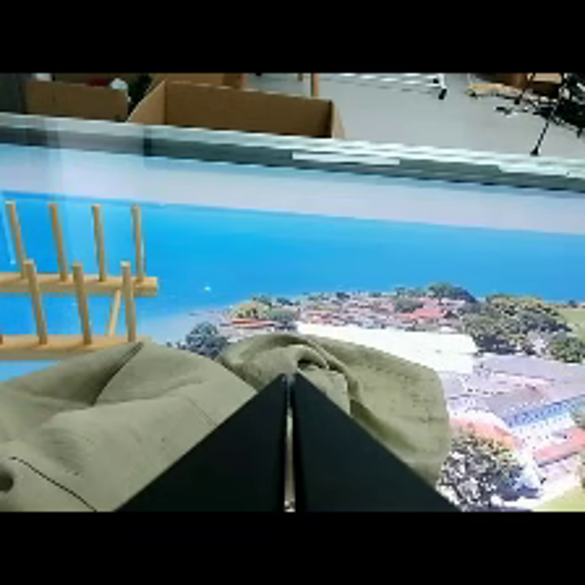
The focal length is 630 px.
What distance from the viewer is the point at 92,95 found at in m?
2.361

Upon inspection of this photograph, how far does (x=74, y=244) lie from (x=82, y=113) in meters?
1.871

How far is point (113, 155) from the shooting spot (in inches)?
37.55

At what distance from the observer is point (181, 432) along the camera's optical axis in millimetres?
367

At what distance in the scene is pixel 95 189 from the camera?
0.852m

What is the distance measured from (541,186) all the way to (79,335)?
780 millimetres

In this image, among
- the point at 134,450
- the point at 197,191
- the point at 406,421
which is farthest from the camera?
the point at 197,191

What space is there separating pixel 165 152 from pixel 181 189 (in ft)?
0.502

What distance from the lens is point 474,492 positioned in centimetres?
45.3

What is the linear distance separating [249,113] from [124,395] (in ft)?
6.967

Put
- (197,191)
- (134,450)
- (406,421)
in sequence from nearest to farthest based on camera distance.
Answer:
(134,450) → (406,421) → (197,191)

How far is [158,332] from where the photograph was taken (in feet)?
1.950

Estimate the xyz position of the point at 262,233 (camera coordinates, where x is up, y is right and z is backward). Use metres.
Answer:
(0.087, -0.013, -0.787)

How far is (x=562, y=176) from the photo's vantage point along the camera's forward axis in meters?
1.005

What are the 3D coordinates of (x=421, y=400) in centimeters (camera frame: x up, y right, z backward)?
(-8.1, 12.3, -52.1)

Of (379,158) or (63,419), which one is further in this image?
(379,158)

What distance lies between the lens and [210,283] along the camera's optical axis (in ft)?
2.226

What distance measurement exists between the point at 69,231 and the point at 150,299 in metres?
0.179

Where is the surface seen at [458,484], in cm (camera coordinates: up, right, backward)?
(-13.3, 13.5, -45.8)

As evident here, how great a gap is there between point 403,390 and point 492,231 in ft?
1.326

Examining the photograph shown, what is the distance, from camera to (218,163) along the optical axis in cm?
96.5

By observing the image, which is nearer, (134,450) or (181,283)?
(134,450)

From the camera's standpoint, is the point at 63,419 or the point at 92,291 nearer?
the point at 63,419
